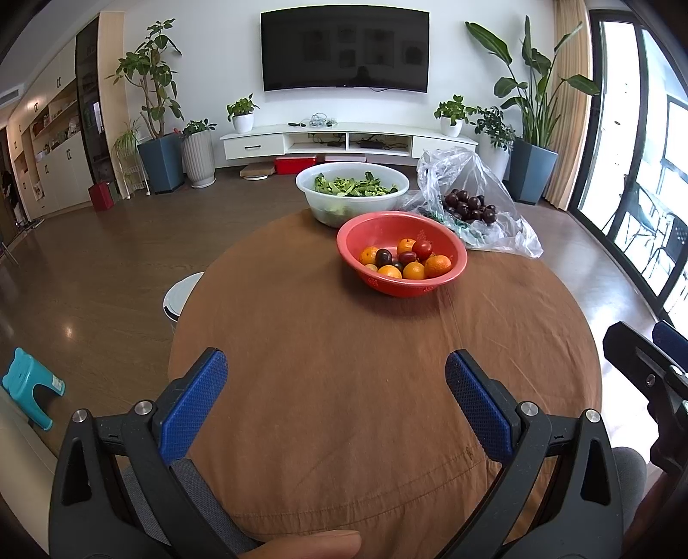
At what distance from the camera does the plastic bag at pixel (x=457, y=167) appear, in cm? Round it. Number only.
47
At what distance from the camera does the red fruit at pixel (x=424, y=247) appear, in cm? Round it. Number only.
39
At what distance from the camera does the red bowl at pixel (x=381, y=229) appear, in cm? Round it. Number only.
46
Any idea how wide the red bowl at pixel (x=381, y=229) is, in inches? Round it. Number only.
7
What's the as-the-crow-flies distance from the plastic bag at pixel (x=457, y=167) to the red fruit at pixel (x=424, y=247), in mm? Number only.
224
